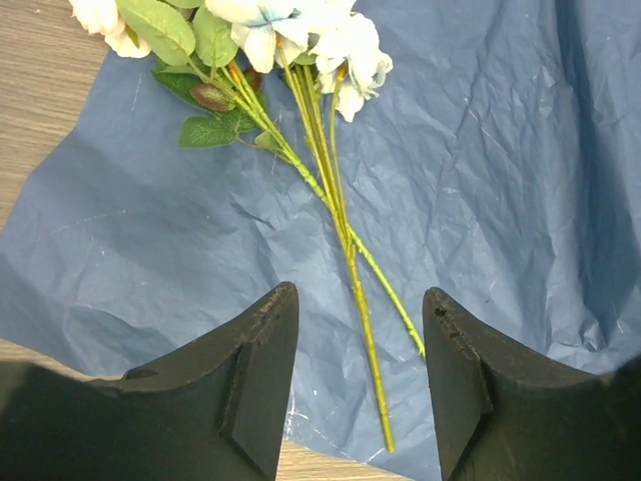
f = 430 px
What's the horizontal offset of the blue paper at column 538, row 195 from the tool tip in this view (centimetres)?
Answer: right by 15.8 centimetres
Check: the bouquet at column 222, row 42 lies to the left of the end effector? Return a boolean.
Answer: true
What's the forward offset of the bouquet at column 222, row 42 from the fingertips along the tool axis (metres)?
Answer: 0.199 metres
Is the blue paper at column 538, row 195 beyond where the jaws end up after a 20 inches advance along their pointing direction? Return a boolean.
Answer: false
